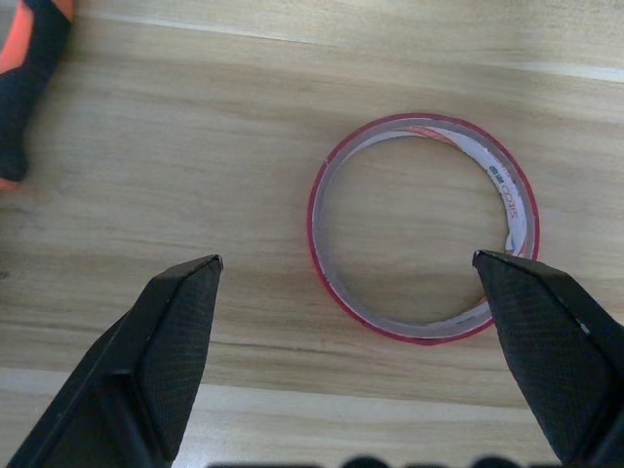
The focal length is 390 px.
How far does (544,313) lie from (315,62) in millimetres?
135

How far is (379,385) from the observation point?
153 millimetres

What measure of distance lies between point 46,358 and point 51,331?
0.010 metres

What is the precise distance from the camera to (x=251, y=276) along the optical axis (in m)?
0.153

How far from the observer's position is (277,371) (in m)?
0.152

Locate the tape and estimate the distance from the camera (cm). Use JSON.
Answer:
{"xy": [421, 227], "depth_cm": 16.1}

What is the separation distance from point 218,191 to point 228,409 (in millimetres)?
86

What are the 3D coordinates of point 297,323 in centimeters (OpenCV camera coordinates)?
(-0.4, 3.5, 15.3)

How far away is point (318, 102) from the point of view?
0.163m

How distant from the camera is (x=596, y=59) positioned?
177mm

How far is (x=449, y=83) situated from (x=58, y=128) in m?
0.167

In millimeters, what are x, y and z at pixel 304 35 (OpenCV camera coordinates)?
(-1, -88, 167)

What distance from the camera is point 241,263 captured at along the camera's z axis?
0.153 meters

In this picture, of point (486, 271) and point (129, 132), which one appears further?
point (129, 132)

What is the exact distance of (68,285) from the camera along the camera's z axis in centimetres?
14.8

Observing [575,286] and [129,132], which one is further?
[129,132]

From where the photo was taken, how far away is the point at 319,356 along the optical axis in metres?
0.153
